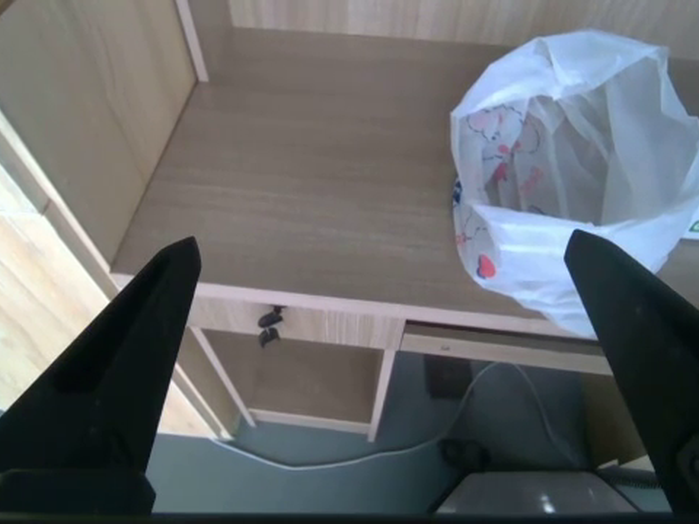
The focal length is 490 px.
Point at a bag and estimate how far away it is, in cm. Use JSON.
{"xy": [584, 160], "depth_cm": 58.4}
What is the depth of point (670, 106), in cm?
48.0
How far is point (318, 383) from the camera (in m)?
1.059
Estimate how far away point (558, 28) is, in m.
0.707
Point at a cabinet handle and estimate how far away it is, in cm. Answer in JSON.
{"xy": [270, 318], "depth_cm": 53.6}
